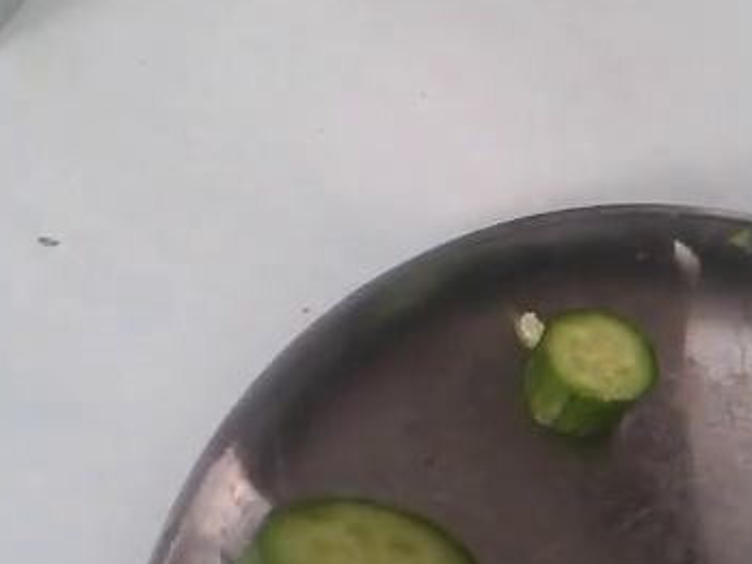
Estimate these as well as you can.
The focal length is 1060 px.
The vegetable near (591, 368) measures 3.2 cm across.
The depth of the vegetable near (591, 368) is 25.5 cm.
